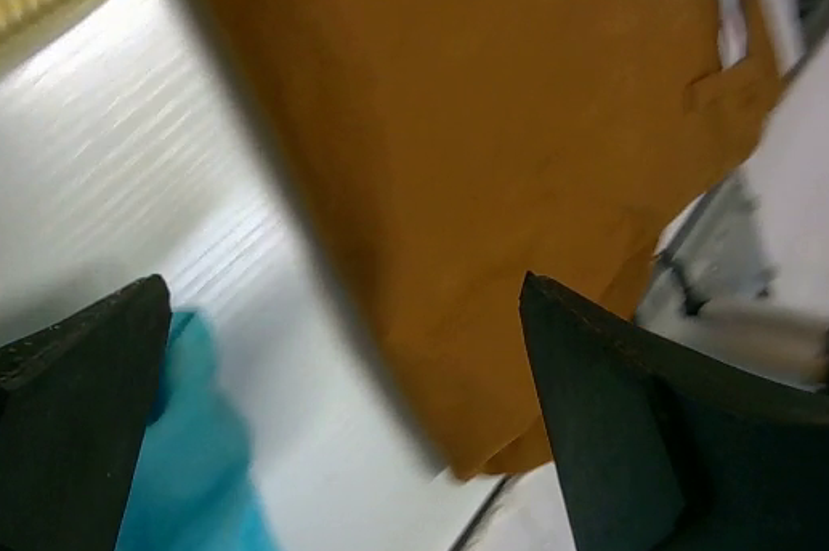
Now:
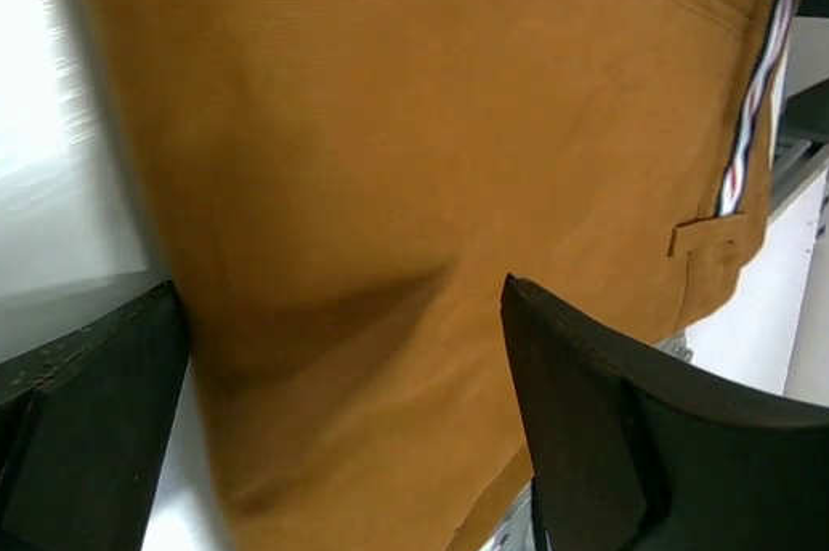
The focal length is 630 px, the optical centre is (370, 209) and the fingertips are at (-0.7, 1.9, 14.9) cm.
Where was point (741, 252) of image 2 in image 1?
[760, 97]
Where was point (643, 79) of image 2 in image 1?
out of view
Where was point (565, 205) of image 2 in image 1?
[580, 86]
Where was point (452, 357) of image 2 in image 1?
[522, 220]
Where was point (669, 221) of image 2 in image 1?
[680, 81]
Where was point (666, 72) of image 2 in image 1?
out of view
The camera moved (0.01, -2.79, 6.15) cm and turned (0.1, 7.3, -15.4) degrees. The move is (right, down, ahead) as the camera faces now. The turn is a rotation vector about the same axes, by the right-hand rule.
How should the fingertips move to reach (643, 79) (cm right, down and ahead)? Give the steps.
Match in image 1: out of view, so can't triangulate
Estimated depth: about 19.9 cm
Right of the camera = (x - centre x) * depth / focal length = (643 - 370) * 19.9 / 630 = 8.6 cm
Down from the camera = (y - centre y) * depth / focal length = (79 - 209) * 19.9 / 630 = -4.1 cm
Offset = (right, down, depth) - fingertips = (8.6, -4.1, 19.9) - (-0.7, 1.9, 14.9) = (9.3, -6.0, 5.0) cm
Between the fingers? no
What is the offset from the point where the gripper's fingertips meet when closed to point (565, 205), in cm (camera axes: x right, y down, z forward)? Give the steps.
Match in image 1: (580, 86)
Lens distortion: small
With the camera's turn undone = (580, 86) rotated by (-0.1, -7.3, 15.4) degrees = (519, 139)
Parallax in y = 139 - 205 = -66 px
Pixels from centre = 139 - 209 = -70 px
Depth = (focal length * move down - pixels from centre * move ahead) / parallax = (630 * (-2.79) - (-70) * 6.15) / (-66) = (-1757.7 - (-430.5)) / (-66) = -1327.2 / (-66) = 20.1 cm
Right of the camera = (x - centre x) * depth / focal length = (565 - 370) * 20.1 / 630 = 6.2 cm
Down from the camera = (y - centre y) * depth / focal length = (205 - 209) * 20.1 / 630 = -0.1 cm
Offset = (right, down, depth) - fingertips = (6.2, -0.1, 20.1) - (-0.7, 1.9, 14.9) = (6.9, -2.0, 5.2) cm
Between the fingers? no
